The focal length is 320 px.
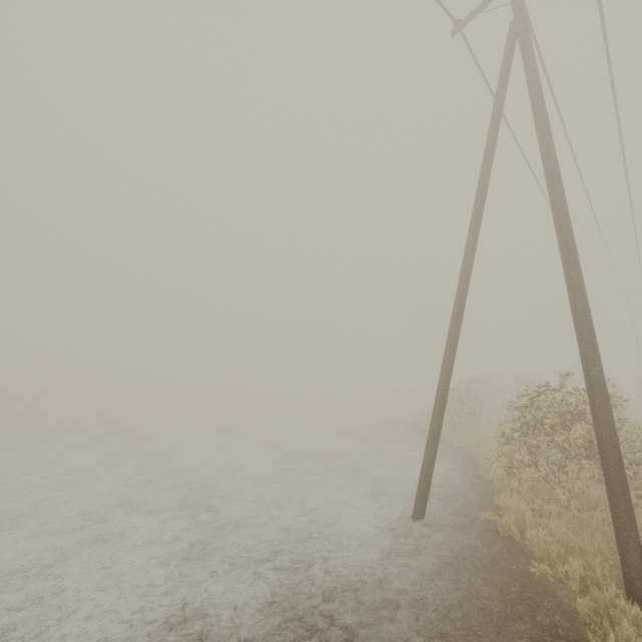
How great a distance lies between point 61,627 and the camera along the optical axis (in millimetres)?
4438

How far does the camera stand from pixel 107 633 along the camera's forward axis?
4.31m

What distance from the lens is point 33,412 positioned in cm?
3019

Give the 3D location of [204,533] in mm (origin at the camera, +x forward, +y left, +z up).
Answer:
(7102, 2585, -4694)

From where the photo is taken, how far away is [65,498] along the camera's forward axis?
929 cm

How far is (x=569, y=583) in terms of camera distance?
5.13m

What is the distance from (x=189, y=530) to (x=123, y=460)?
26.9ft

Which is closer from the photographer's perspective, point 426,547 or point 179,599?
point 179,599

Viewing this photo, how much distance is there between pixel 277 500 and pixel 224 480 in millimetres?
2688

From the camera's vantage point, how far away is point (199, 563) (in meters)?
5.94

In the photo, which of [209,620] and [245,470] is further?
[245,470]

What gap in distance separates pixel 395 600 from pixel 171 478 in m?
8.85

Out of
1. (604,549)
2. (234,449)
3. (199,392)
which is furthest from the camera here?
(199,392)

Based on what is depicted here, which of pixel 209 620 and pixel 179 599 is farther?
pixel 179 599

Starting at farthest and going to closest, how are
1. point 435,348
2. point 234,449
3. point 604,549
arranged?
1. point 435,348
2. point 234,449
3. point 604,549

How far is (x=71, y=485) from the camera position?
10.4 m

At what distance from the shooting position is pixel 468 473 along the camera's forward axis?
10.8 metres

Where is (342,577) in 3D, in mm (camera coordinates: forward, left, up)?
(5426, -365, -4332)

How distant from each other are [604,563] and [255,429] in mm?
18551
